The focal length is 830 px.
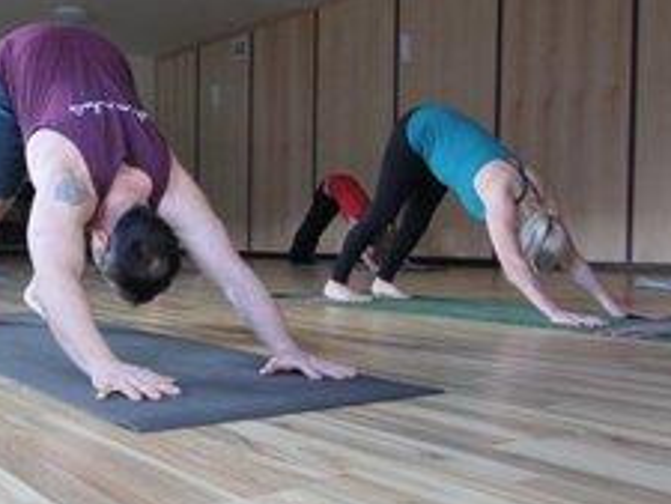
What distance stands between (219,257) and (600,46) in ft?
17.7

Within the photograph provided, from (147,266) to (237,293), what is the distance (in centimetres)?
26

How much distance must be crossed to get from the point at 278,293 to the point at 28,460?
3.08 metres

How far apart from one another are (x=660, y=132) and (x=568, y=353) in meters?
4.38

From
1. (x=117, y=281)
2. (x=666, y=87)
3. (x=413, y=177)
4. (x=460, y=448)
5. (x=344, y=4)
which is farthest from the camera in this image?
(x=344, y=4)

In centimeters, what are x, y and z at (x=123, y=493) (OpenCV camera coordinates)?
(-25, 28, 93)

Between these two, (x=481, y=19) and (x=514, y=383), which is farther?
(x=481, y=19)

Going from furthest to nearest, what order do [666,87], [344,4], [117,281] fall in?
1. [344,4]
2. [666,87]
3. [117,281]

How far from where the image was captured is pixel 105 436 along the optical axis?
1187 mm

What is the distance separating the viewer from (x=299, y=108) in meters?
8.72

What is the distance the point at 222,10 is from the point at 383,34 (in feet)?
5.90

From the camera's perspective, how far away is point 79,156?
162cm

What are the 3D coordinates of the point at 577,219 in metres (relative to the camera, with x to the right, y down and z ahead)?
(1.70, -0.24, 6.70)

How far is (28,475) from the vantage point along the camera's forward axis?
98 centimetres

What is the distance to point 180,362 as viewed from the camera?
1.84m

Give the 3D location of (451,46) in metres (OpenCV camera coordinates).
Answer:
(0.90, -1.73, 7.38)

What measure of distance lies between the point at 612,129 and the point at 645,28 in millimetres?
699

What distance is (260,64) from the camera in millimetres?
9112

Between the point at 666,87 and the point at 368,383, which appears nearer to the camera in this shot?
the point at 368,383

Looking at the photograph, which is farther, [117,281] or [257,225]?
[257,225]

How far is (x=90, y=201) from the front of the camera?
1592mm

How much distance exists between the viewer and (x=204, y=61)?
32.2 feet

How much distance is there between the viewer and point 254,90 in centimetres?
922
